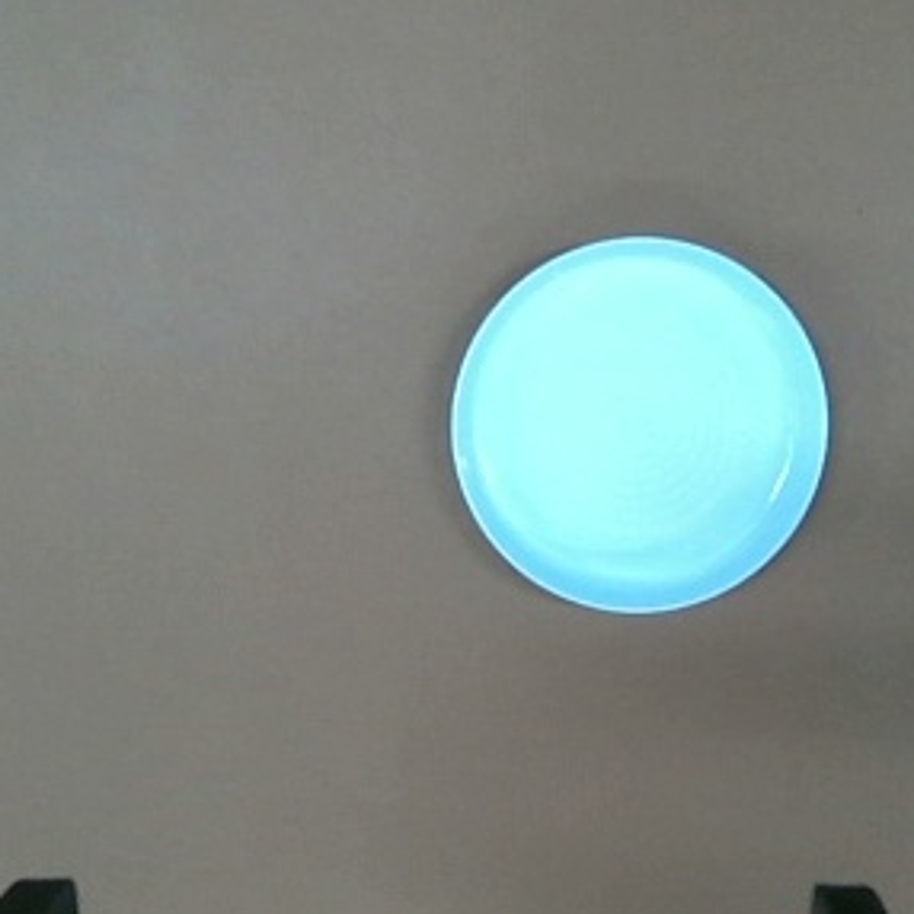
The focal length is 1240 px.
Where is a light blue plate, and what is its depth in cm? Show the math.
Pixel: (643, 410)
Edges: (452, 425), (826, 425)
Apparent size = 826 - 452 = 374 px
Actual size ~ 18.5 cm
Distance = focal length * actual size / apparent size = 1240 * 18.5 / 374 = 61.3 cm
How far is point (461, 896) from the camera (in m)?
0.659
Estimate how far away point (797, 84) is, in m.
0.612
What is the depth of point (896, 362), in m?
0.628
